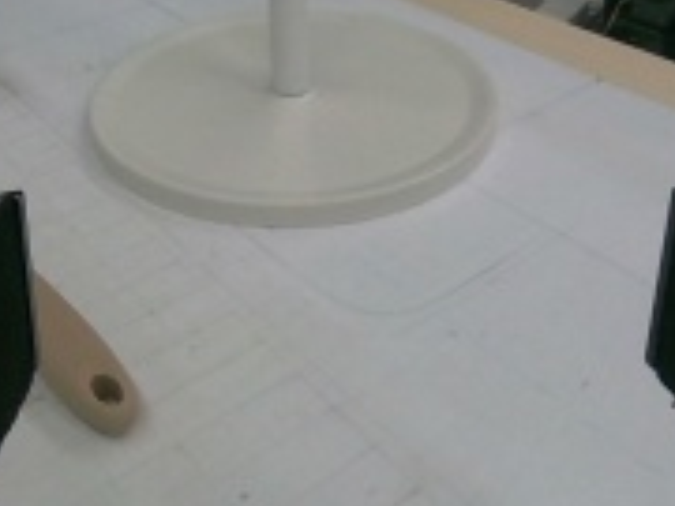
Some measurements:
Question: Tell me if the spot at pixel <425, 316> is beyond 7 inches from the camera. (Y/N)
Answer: Y.

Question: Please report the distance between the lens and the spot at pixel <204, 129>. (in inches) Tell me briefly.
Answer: Maybe 15.3 inches.

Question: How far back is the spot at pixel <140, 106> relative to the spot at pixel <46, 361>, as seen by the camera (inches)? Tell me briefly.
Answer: 5.5 inches, approximately.

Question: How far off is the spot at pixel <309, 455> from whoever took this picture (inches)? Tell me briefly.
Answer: Its depth is about 10.1 inches.

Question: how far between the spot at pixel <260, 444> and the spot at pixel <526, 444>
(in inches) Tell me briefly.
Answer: roughly 3.2 inches

